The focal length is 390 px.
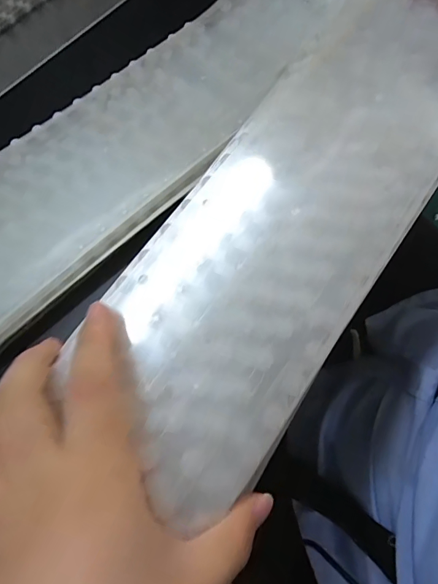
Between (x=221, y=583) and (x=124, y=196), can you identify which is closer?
(x=221, y=583)

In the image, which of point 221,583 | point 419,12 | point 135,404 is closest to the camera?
point 221,583

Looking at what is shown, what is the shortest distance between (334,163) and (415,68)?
0.319 feet

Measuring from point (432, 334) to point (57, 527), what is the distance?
353 mm

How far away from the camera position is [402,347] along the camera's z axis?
0.390 m

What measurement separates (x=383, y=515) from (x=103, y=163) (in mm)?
361

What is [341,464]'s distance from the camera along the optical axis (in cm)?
40.0

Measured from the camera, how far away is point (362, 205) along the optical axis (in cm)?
21.9

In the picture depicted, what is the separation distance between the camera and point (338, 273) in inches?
8.37

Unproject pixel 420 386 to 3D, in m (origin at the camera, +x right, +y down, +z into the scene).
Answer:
(0.175, 0.080, 0.331)

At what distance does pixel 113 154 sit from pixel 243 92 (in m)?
0.115

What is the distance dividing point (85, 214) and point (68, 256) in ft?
0.108

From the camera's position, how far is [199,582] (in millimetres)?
177

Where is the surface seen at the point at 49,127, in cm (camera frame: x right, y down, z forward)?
(-13.4, -13.4, 32.4)

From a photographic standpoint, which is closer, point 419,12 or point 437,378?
point 419,12

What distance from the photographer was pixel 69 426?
0.185 m

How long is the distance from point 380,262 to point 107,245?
0.624ft

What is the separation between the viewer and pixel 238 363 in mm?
211

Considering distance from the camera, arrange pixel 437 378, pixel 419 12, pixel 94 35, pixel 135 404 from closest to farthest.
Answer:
pixel 135 404 < pixel 419 12 < pixel 437 378 < pixel 94 35

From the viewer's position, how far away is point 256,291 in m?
0.216

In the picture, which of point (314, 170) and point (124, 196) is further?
point (124, 196)

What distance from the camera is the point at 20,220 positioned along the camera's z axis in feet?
0.998

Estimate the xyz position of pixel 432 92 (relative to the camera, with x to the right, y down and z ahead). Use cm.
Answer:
(14.2, -13.3, 23.1)
